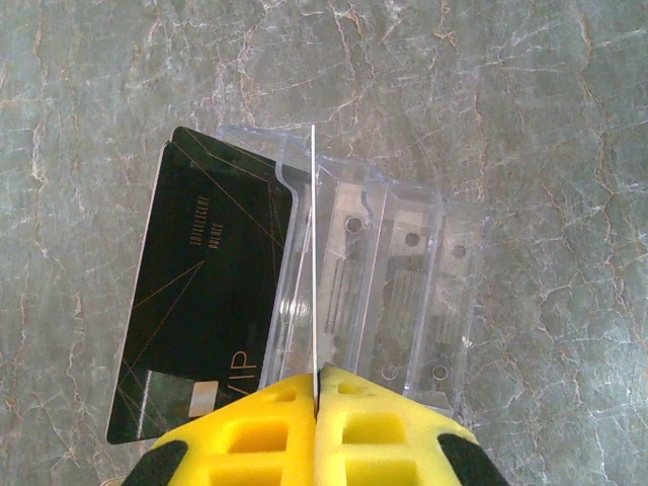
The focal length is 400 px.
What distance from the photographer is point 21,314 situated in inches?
9.86

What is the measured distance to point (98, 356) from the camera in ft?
0.777

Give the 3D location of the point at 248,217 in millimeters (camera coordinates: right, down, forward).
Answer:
(-23, -9, 130)

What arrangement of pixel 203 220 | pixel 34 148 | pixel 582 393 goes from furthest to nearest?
pixel 34 148, pixel 582 393, pixel 203 220

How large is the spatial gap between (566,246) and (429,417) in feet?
0.533

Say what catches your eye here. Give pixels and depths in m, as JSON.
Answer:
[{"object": "stand", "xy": [405, 285], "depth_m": 0.204}, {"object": "black card", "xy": [197, 315], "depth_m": 0.121}]

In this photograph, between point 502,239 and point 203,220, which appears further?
point 502,239

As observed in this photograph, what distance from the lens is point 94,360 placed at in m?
0.237

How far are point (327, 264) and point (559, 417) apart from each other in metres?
0.132

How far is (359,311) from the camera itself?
206mm

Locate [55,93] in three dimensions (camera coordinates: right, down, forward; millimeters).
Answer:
(-174, -99, 260)

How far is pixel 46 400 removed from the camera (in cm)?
24.1

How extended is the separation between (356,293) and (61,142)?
8.40 inches

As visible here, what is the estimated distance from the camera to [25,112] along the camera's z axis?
10.37 inches

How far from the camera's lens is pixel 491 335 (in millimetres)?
195

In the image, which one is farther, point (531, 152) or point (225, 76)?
point (225, 76)

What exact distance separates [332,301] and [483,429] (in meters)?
0.096

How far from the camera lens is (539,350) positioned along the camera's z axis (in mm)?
191
